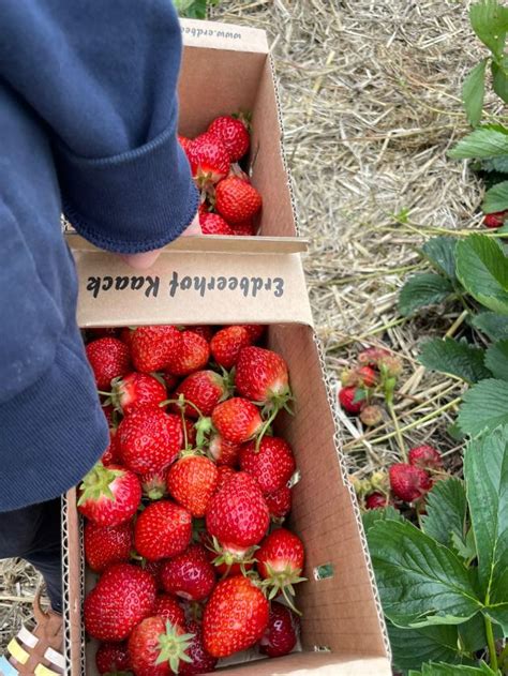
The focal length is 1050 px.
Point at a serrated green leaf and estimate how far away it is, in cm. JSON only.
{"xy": [419, 577], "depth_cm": 60.4}
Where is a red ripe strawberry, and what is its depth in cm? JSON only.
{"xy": [234, 617], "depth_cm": 61.5}
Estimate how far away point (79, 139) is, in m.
0.470
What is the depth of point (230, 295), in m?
0.626
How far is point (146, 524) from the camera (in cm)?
64.6
